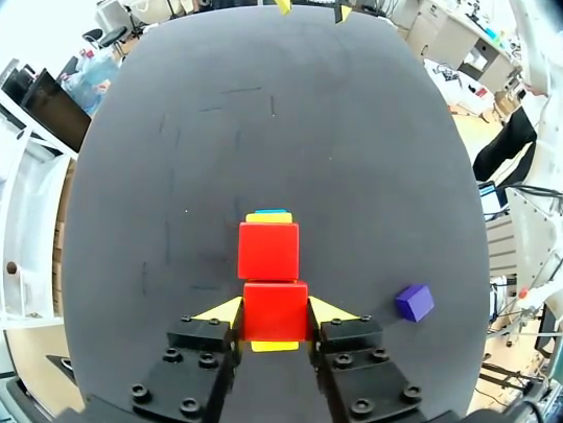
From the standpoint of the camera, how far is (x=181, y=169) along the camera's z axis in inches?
9.86

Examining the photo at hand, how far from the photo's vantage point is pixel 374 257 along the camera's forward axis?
0.750 ft

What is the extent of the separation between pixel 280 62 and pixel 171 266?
1.141 feet

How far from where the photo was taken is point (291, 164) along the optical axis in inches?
10.06

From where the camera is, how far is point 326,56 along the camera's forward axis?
31.7cm

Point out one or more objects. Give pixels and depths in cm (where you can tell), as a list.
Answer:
- yellow cube [274, 345]
- purple cube [413, 303]: 18.7 cm

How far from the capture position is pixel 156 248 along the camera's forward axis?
22.4 cm

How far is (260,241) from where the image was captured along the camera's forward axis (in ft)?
0.354

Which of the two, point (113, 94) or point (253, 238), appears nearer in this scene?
point (253, 238)

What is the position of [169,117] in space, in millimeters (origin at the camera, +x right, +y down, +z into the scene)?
(-163, -140, 273)

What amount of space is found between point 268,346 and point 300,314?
1.27 inches

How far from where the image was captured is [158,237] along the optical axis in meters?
0.227

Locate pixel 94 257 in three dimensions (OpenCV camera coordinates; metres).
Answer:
(-0.255, 0.061, 0.215)

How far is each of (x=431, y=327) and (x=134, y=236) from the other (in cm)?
39.5

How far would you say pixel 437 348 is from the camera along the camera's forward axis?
7.71 inches

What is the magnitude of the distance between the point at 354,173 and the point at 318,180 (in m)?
0.048

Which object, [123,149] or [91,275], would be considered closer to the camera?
[91,275]

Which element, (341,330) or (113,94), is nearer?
(341,330)
